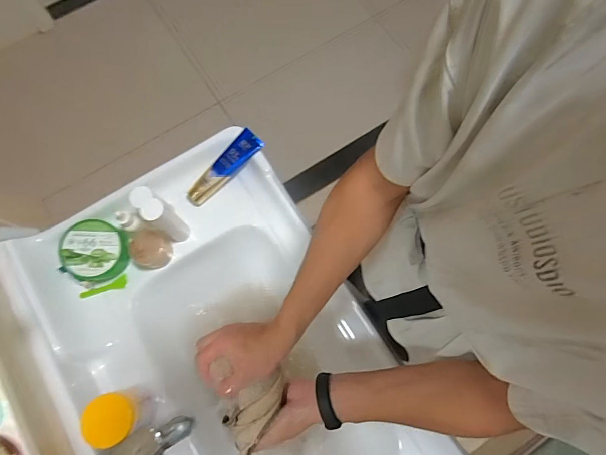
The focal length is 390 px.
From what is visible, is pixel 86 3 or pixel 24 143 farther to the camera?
pixel 86 3

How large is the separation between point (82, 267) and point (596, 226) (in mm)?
692

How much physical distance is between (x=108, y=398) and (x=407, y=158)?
525 millimetres

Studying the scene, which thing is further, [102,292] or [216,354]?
[102,292]

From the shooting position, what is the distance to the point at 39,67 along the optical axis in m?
1.70

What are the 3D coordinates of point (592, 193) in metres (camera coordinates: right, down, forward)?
(0.173, -0.020, 0.234)

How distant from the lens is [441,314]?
455mm

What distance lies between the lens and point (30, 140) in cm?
151.8

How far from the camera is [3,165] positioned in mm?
1437

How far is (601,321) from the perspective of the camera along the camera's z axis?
250 mm

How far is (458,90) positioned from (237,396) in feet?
1.38

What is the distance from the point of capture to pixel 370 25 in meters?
1.79

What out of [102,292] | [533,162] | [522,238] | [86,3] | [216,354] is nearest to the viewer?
[533,162]

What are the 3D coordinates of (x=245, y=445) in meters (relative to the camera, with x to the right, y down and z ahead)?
(-0.073, 0.275, 0.496)

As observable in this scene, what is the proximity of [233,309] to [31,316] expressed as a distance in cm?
34.2

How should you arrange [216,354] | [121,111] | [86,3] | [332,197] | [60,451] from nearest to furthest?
[332,197] < [216,354] < [60,451] < [121,111] < [86,3]

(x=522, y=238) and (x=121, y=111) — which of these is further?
(x=121, y=111)

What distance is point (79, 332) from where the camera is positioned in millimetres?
650

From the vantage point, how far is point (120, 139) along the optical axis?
65.30 inches

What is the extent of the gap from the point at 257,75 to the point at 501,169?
1604 millimetres

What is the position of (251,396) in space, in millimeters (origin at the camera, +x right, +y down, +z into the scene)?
(-64, 211, 490)

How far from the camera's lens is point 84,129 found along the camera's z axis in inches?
63.52

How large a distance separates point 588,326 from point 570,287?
0.088 feet
